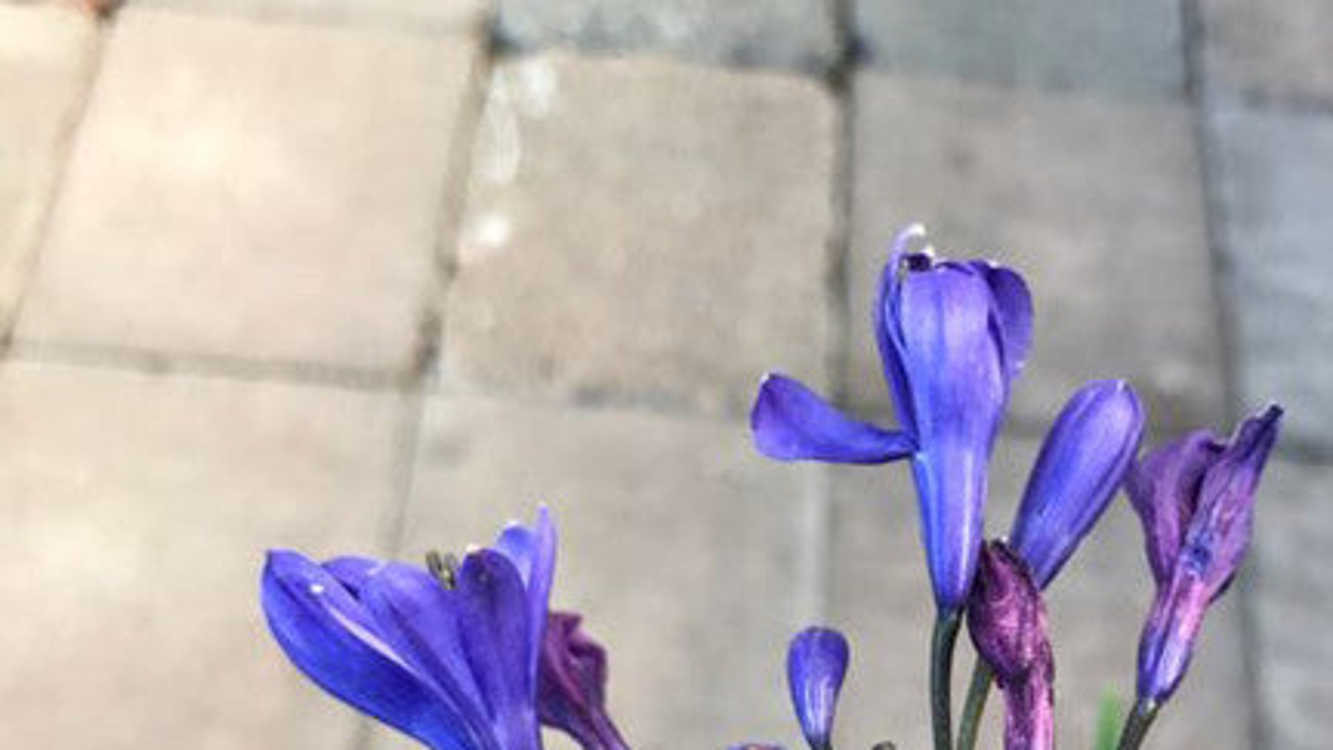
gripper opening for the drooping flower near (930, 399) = 3cm
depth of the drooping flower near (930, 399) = 35cm
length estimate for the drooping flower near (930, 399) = 4cm
